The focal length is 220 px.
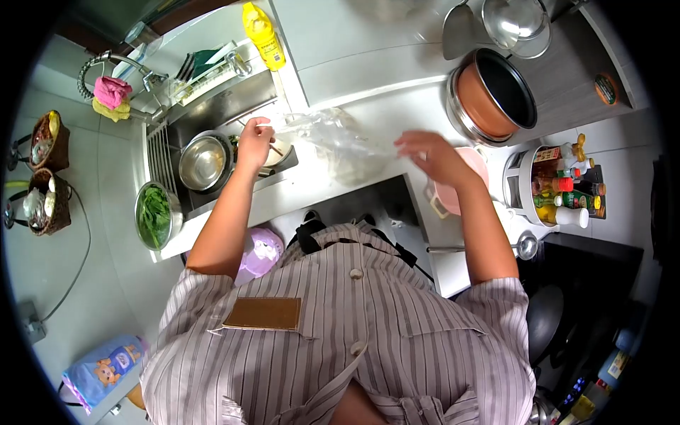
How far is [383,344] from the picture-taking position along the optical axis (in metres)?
0.165

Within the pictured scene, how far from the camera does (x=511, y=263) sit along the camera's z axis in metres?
0.259

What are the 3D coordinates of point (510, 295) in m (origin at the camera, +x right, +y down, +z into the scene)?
(0.273, 0.132, 0.240)

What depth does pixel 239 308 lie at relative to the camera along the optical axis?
0.192 meters

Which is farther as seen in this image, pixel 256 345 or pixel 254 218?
pixel 254 218

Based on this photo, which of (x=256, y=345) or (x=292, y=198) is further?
(x=292, y=198)

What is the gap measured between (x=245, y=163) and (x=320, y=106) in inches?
11.00

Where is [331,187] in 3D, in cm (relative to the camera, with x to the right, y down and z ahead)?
(-1.1, -6.1, 57.0)

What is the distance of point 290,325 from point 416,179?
1.669 feet

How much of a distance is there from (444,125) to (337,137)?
37.4 centimetres

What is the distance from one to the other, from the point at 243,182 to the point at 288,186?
237mm

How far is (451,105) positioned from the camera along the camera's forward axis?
453 mm

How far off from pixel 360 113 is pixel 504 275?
1.646 ft

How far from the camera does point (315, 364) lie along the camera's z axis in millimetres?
145

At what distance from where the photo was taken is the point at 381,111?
54.0cm

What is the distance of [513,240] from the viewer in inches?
21.78

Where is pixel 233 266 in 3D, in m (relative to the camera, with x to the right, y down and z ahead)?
(-0.173, 0.094, 0.332)

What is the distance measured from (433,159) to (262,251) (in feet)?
3.717

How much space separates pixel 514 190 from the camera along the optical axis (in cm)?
49.5

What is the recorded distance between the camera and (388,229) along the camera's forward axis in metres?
1.299
